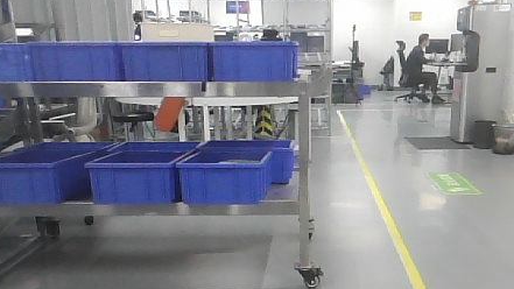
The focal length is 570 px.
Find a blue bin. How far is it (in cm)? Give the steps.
Position in the image: (147, 61)
Edges: (122, 61), (206, 61)
Span in pixels = 206 − 122 = 84 px
Physical span ≈ 32.8 cm
Distance = focal length × physical span / span in pixels = 570 × 32.8 / 84 = 222.6 cm
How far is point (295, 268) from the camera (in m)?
2.483
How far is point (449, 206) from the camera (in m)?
3.644
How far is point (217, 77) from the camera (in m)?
2.283
